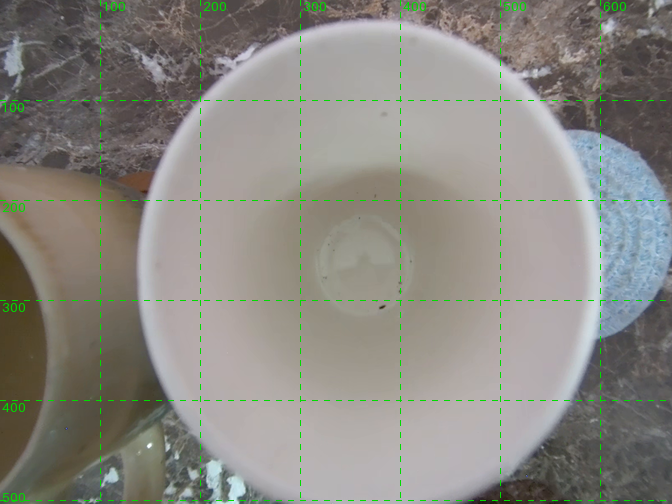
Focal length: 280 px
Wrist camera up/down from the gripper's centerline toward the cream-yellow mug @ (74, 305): Up.
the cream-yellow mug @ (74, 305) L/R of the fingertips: Left.
